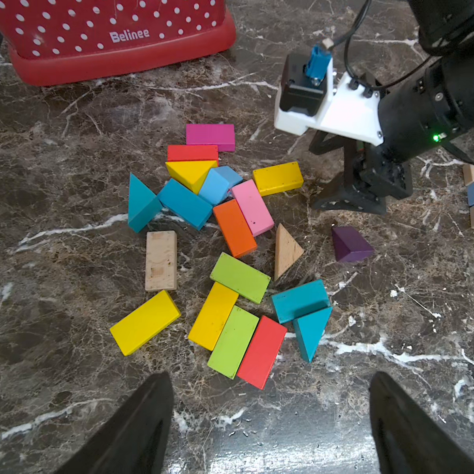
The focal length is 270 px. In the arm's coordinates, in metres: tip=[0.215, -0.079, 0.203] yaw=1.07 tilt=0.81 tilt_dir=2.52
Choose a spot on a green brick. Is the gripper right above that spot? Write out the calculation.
Green brick: pixel (232, 342)
Where the gripper would land: (245, 354)
Offset right in the image ≈ -0.013 m
Offset up in the image ≈ 0.010 m
Image right, in the arm's axes = (cos(yaw), sin(yaw)) = (cos(1.07), sin(1.07)) = (0.480, 0.877)
Image up, in the arm's axes = (-sin(yaw), cos(yaw)) = (-0.877, 0.480)
Move = offset right × image right + offset up × image up = -0.013 × (0.480, 0.877) + 0.010 × (-0.877, 0.480) = (-0.015, -0.007) m
Goal = tip + move = (0.215, -0.079) + (-0.015, -0.007) = (0.200, -0.086) m
Length of the move = √((-0.015)² + (-0.007)²) = 0.017 m
Lined up (within 0.02 m)? 0.017 < 0.02, so yes
